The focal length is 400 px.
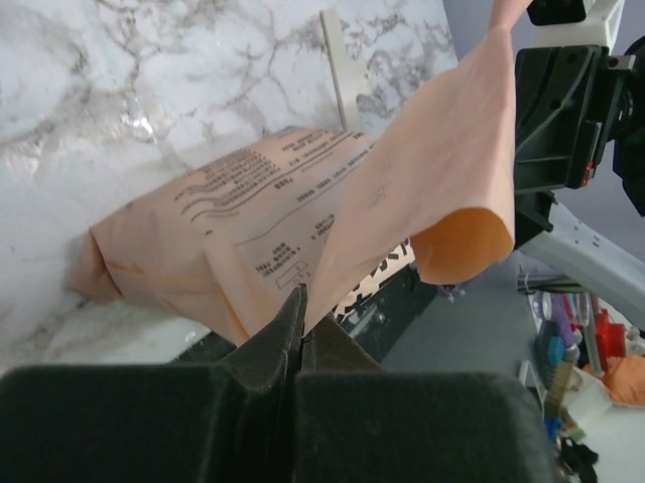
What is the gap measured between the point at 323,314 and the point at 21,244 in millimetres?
209

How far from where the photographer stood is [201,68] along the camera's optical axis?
316mm

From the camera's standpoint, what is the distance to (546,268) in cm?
81.5

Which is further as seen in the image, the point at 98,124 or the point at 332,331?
the point at 98,124

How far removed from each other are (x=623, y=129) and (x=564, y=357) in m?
0.804

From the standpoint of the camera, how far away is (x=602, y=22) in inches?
10.83

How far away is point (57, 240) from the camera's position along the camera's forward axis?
23.7cm

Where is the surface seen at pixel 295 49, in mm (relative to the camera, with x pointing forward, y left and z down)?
(395, 30, -198)

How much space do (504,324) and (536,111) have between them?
553mm

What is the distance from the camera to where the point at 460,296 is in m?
0.617

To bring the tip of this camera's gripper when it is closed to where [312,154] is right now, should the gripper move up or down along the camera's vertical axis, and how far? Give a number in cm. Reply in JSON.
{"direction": "up", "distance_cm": 8.3}

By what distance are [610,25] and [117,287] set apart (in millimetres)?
382

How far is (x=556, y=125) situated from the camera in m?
0.294

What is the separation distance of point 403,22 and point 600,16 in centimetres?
33.0

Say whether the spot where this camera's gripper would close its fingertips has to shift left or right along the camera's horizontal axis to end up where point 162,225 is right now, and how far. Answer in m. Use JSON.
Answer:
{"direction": "left", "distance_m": 0.084}

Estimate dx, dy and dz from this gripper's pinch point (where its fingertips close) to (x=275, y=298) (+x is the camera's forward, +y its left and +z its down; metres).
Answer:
(0.031, 0.016, 0.005)

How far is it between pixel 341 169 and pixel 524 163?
0.142 m

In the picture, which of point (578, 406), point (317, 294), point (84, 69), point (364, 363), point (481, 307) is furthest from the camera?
point (578, 406)

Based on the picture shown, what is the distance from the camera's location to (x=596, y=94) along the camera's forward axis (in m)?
0.286

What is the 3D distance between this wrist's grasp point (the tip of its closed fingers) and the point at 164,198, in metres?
0.138

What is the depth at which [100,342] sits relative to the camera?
25.0cm

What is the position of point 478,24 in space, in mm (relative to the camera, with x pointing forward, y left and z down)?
(681, -267, -387)

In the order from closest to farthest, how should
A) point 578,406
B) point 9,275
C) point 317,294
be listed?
point 317,294
point 9,275
point 578,406

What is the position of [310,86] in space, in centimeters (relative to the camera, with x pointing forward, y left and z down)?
(40.7, 1.5, -16.6)

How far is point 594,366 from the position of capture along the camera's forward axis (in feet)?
4.237

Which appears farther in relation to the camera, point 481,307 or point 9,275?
point 481,307
